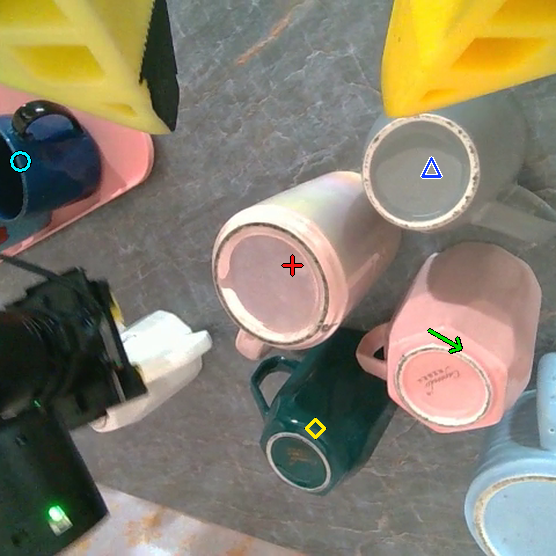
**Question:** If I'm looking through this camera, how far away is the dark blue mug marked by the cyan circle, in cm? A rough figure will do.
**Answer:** Approx. 36 centimeters

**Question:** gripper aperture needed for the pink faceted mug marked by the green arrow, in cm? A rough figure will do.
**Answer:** Approx. 8 centimeters

